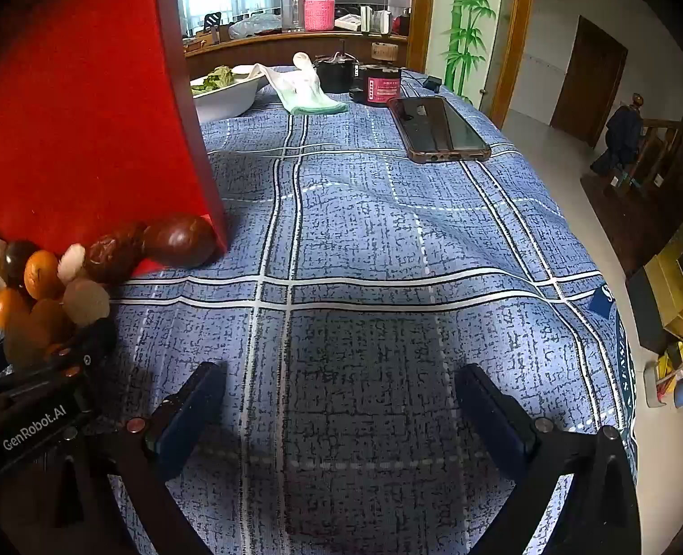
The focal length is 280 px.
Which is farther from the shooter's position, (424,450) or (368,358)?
(368,358)

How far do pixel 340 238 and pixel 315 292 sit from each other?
3.6cm

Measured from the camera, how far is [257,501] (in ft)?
0.246

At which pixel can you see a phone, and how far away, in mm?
[441,128], 233 mm

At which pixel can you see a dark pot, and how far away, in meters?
(337,74), 0.316 meters

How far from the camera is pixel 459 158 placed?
0.207 metres

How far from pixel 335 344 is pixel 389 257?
0.177 ft

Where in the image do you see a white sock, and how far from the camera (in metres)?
(303, 87), 0.274 metres

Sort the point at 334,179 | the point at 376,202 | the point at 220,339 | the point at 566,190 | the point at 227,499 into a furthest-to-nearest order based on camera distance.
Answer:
the point at 566,190 > the point at 334,179 > the point at 376,202 > the point at 220,339 > the point at 227,499

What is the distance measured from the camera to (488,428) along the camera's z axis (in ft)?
0.244

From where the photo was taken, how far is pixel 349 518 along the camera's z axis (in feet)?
0.236

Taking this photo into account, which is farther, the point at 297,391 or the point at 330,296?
the point at 330,296

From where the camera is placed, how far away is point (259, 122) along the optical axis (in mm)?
254

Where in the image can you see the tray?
(86,117)

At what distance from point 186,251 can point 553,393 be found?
7.56 inches

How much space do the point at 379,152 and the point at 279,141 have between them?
0.095 metres

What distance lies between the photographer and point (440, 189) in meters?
0.190

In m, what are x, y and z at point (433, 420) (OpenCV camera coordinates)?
(0.037, 0.058, 0.096)

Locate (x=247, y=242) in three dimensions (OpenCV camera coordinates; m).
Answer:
(-0.055, -0.021, 0.155)

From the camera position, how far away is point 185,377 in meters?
0.105

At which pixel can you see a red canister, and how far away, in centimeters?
[382,87], 28.7 centimeters

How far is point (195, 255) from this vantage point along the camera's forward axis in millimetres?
135
